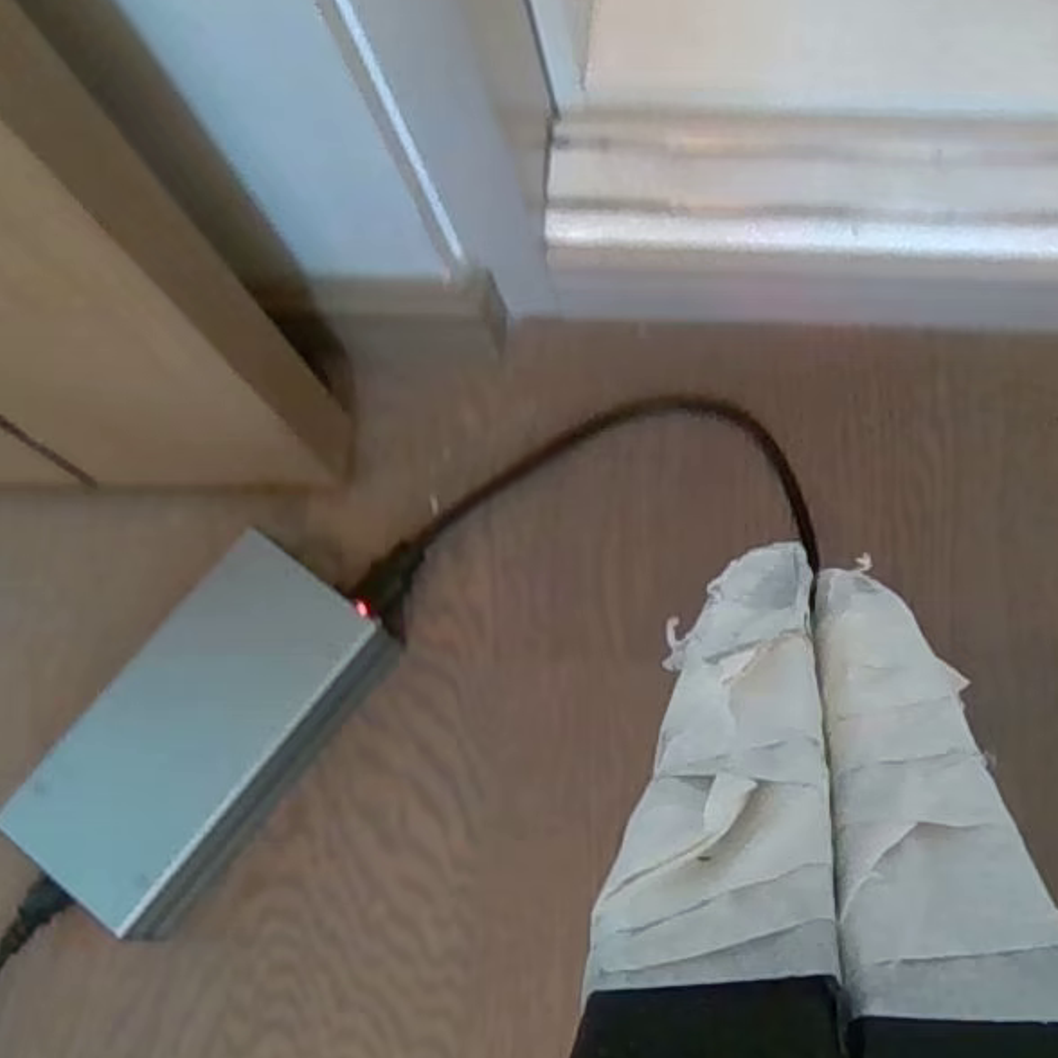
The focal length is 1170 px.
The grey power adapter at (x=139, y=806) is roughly 0.107 m across.
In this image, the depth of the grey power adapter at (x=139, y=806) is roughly 0.602 m.
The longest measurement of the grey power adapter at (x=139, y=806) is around 0.205 m.
